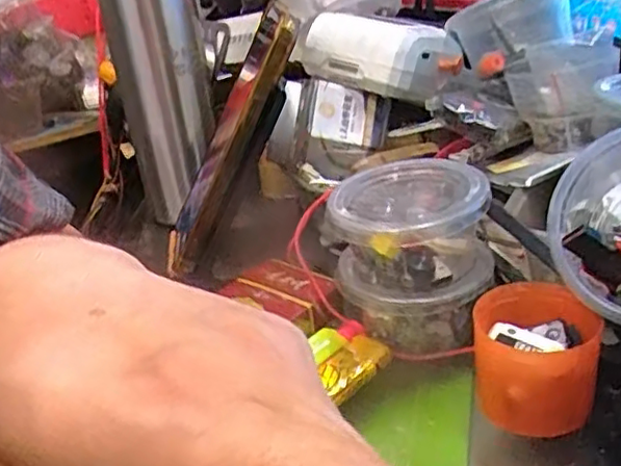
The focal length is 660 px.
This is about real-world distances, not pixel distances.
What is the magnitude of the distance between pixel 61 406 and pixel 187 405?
0.026 meters

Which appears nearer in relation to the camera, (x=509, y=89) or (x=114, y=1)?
(x=509, y=89)

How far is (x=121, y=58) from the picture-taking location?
47.7 cm

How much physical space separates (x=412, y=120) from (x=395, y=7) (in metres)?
0.101

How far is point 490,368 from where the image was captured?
269 mm

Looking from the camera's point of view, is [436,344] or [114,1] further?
[114,1]

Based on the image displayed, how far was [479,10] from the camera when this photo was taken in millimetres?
391

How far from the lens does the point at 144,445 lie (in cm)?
12.8

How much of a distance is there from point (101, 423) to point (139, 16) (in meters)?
0.386

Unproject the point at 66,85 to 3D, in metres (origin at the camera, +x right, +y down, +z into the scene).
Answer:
(-0.311, -0.188, 0.863)

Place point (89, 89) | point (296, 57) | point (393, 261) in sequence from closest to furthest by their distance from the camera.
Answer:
1. point (393, 261)
2. point (296, 57)
3. point (89, 89)

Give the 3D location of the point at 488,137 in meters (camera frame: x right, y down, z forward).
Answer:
(0.105, -0.056, 0.386)

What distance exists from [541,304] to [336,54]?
222mm

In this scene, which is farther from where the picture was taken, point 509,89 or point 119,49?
point 119,49

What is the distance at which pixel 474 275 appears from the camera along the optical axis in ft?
1.052

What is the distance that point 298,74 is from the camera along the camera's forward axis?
1.473ft

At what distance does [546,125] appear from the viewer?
376mm

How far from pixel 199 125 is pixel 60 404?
1.272ft

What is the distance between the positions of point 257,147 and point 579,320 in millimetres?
225

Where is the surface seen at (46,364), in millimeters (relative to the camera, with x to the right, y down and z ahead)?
(-55, 28, 143)

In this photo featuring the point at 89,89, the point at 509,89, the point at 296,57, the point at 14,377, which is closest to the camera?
the point at 14,377

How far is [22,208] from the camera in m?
0.324

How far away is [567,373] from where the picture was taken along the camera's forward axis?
0.842 feet
